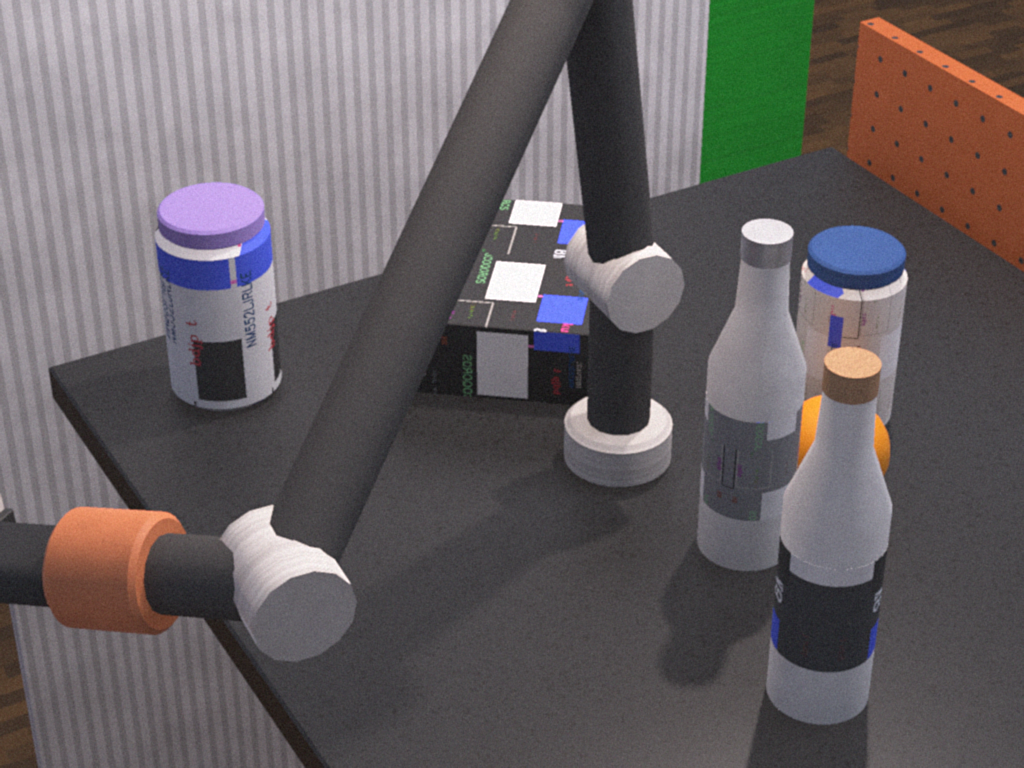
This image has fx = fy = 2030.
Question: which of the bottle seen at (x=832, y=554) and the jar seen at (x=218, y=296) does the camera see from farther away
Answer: The jar

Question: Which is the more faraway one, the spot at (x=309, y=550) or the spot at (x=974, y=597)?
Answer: The spot at (x=974, y=597)

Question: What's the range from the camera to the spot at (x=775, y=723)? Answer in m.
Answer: 1.18 metres

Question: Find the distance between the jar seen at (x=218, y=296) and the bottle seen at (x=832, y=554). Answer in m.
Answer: 0.49 metres

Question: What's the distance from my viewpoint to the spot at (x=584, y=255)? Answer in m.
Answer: 1.30 metres

